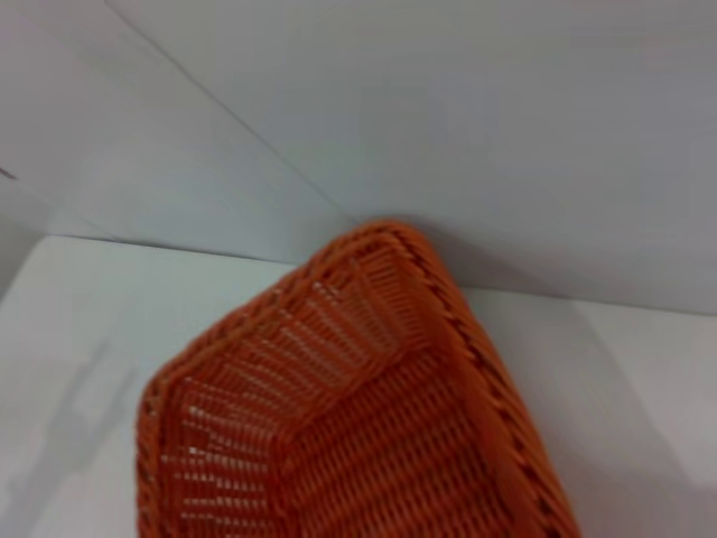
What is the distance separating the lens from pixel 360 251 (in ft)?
1.13

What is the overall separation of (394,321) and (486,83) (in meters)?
0.18

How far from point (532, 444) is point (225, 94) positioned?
0.639 ft

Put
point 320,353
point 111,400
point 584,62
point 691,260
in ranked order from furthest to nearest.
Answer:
point 111,400
point 320,353
point 691,260
point 584,62

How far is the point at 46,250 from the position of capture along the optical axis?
0.78 metres

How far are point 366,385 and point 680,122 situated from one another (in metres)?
0.25

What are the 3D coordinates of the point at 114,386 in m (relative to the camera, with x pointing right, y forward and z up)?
(-0.212, 0.576, -0.097)

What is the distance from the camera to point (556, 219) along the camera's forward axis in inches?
11.51

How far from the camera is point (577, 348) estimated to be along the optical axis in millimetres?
354

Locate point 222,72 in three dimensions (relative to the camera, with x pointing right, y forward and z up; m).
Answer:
(-0.060, 0.285, 0.083)

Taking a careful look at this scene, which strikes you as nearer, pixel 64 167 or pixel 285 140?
pixel 285 140

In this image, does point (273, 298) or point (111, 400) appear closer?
point (273, 298)

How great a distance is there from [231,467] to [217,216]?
6.72 inches

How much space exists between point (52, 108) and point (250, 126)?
0.15m

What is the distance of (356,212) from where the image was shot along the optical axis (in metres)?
0.37

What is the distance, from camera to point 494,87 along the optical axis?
227 millimetres

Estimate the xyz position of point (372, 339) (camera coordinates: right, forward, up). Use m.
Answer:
(0.004, 0.390, -0.039)

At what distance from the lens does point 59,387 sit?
62.6cm

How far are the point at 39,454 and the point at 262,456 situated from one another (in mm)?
280

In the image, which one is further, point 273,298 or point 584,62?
point 273,298

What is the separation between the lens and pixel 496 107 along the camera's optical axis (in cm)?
23.6

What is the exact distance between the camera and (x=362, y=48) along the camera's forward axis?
23.5 cm

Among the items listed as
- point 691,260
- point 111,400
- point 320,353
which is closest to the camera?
point 691,260
